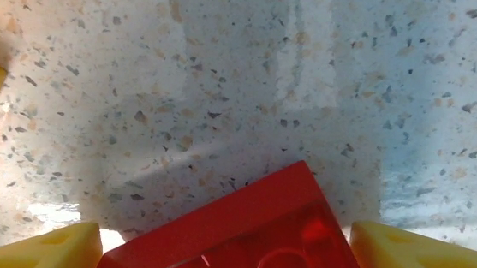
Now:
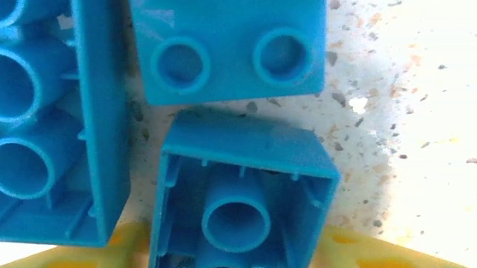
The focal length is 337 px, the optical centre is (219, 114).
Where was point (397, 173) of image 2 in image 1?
out of view
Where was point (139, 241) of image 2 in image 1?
on the gripper
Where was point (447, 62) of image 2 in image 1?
out of view
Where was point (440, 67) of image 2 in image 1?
out of view
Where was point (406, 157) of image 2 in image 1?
out of view
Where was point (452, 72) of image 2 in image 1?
out of view
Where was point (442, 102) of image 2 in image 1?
out of view
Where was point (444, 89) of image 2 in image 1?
out of view
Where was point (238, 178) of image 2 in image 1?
on the gripper
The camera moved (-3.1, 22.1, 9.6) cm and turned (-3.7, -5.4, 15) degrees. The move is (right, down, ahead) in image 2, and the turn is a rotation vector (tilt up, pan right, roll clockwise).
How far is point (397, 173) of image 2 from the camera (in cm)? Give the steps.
In image 1: out of view, so can't triangulate
Depth by eye ≈ 8.4 cm
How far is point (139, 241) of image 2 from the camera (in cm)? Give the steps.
In image 1: it moves with the camera, so can't triangulate
Depth by eye ≈ 8.3 cm
